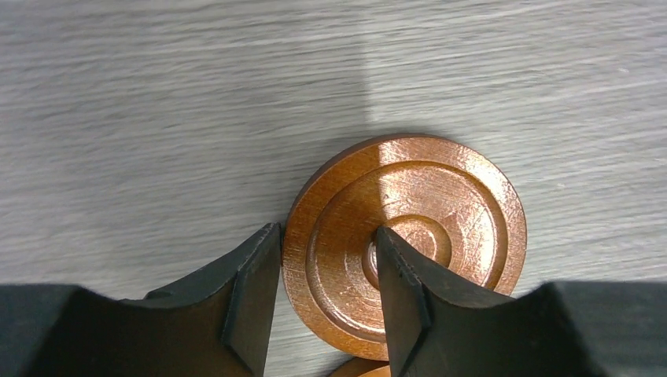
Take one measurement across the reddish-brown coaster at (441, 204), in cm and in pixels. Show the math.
True span ≈ 10.5 cm
Opposite edges: (289, 296), (507, 179)
Span in the image = √((507 − 289)² + (296 − 179)²) = 247 px
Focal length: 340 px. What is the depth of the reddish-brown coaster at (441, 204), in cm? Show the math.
Depth = focal length × true span ÷ span in the image = 340 × 10.5 ÷ 247 = 14.5 cm
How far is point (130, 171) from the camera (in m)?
0.138
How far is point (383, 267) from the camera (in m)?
0.123
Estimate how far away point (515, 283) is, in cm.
15.4
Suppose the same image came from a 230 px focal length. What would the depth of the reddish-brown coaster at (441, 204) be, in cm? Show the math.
Depth = focal length × true span ÷ span in the image = 230 × 10.5 ÷ 247 = 9.8 cm
